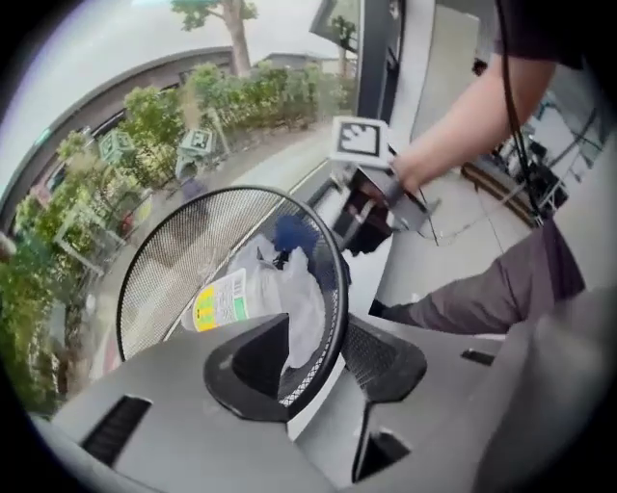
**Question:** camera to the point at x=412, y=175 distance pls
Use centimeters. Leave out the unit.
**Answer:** 16.4

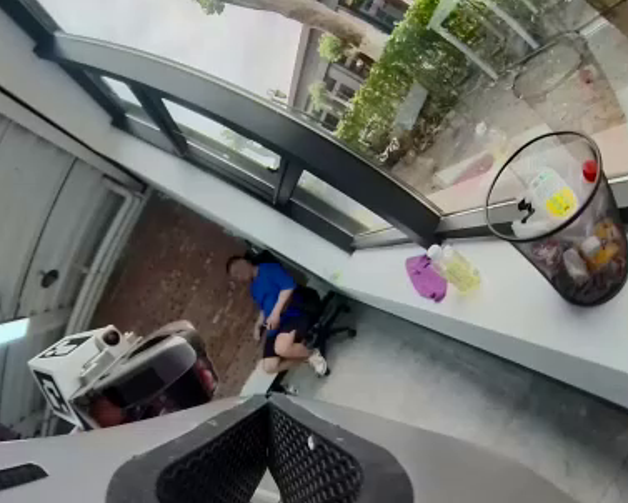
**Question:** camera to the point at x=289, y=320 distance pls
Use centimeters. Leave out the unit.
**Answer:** 170.9

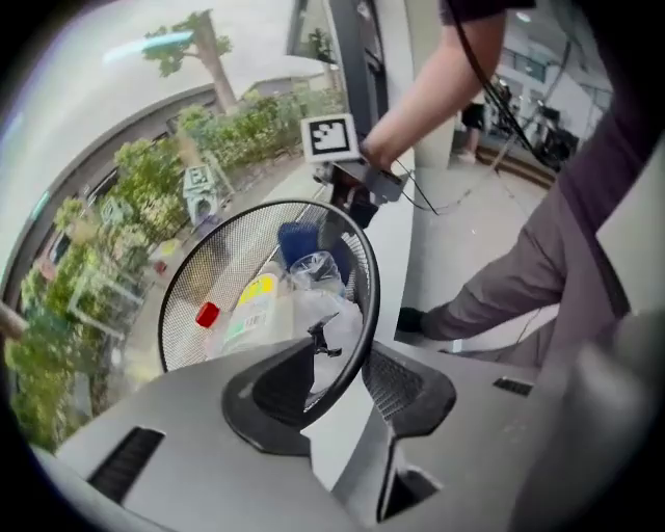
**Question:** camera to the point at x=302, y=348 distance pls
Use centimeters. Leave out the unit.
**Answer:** 9.6

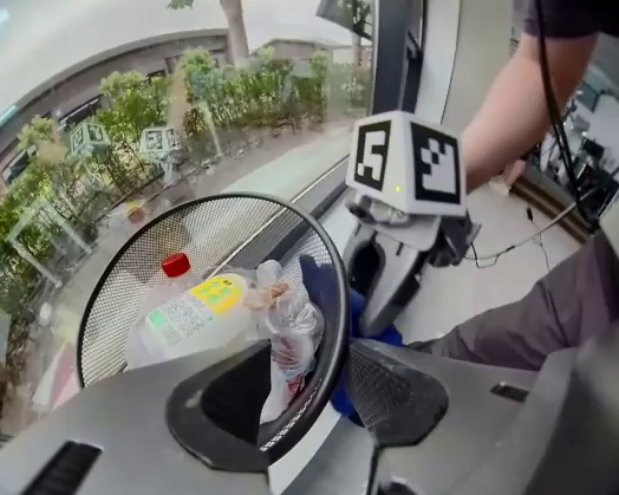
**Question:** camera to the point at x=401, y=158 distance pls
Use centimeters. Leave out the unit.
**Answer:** 9.6

